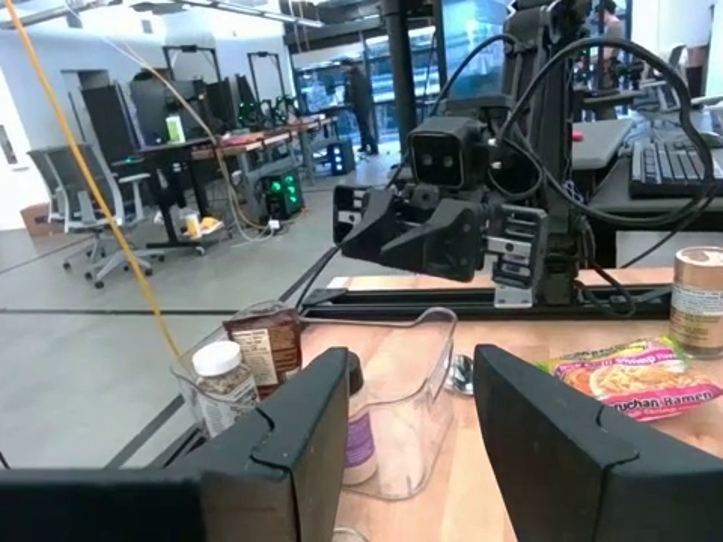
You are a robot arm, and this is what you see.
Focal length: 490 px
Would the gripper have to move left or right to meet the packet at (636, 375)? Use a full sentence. Horizontally, the packet at (636, 375) is offset from the gripper to the right.
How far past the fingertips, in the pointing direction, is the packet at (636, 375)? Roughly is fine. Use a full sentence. For the fingertips to be even with the packet at (636, 375), the arm must advance 296 millimeters.
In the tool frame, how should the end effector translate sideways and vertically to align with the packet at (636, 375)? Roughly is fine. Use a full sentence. The in-plane displacement from the gripper axis to the packet at (636, 375) amounts to 245 millimeters to the right and 185 millimeters down.
